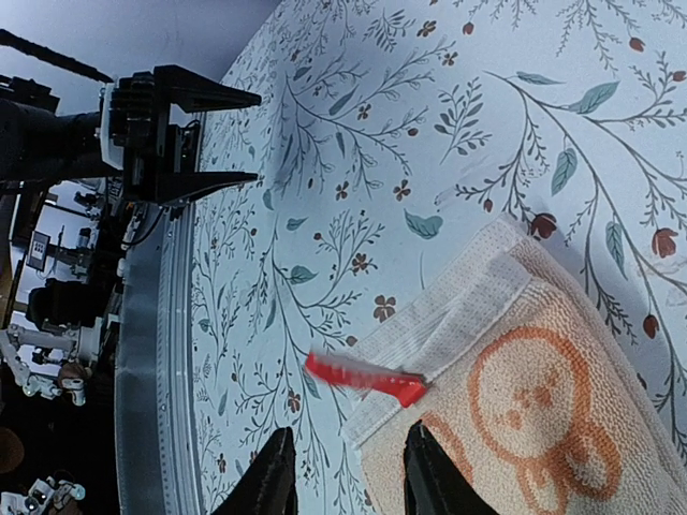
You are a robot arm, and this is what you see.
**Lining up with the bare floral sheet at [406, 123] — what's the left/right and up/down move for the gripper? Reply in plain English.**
The offset is 3.8 centimeters right and 6.9 centimeters up.

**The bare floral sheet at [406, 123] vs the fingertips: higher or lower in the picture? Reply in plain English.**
The bare floral sheet at [406, 123] is higher in the picture.

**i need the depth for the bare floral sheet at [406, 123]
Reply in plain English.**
Maybe 21.7 centimeters.

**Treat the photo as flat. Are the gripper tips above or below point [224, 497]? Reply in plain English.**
The gripper tips appear above point [224, 497] in the photo.

